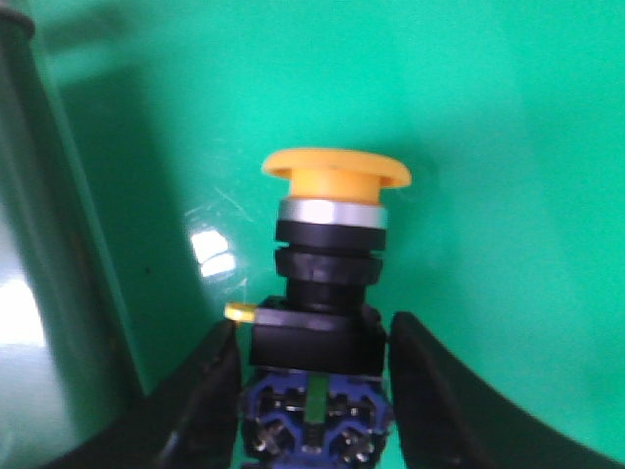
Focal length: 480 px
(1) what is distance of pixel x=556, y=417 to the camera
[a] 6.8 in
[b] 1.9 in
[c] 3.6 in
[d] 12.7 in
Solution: [a]
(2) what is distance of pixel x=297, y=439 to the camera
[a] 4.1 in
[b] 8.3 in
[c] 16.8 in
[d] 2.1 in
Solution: [a]
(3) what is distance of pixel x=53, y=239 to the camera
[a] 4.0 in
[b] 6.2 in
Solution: [a]
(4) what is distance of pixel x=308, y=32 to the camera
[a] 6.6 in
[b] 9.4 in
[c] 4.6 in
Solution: [a]
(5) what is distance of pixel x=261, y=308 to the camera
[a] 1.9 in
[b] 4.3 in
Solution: [b]
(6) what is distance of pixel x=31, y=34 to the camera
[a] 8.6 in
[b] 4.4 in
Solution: [b]
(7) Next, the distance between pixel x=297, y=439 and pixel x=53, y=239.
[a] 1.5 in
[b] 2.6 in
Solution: [b]
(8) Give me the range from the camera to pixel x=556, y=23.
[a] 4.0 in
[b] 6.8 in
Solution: [b]
